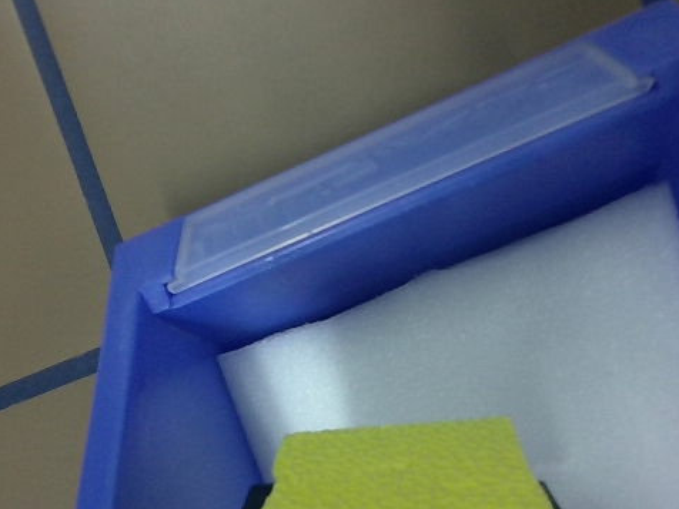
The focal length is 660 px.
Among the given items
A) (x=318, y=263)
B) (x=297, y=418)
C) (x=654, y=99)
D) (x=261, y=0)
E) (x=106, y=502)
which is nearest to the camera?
(x=106, y=502)

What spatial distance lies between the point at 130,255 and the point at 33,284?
0.292 ft

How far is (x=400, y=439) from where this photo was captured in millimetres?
139

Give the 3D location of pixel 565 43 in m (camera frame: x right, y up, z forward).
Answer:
(0.087, 0.081, 0.257)

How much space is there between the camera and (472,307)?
0.786 feet

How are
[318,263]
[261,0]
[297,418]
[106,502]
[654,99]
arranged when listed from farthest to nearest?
[261,0], [297,418], [318,263], [654,99], [106,502]

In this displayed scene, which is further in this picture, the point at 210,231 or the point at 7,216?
the point at 7,216

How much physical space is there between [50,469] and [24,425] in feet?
0.075

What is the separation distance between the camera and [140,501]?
0.173 metres

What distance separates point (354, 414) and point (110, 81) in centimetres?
17.5

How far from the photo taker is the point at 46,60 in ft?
0.964

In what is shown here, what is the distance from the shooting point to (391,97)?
0.269m

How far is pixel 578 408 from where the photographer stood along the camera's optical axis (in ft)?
0.759

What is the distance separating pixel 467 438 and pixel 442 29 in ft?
0.598

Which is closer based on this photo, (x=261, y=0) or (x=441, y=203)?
(x=441, y=203)

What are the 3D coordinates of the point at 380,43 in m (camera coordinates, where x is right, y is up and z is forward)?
(0.016, 0.085, 0.270)

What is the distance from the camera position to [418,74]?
0.875 feet

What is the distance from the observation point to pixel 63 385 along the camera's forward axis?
0.292m

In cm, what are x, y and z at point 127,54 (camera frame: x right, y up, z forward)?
(-9.1, 8.5, 28.7)

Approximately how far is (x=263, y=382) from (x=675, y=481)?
15.0 cm

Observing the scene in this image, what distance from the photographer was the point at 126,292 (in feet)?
0.721

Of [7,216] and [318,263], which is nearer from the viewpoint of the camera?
[318,263]

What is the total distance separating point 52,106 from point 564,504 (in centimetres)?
26.5
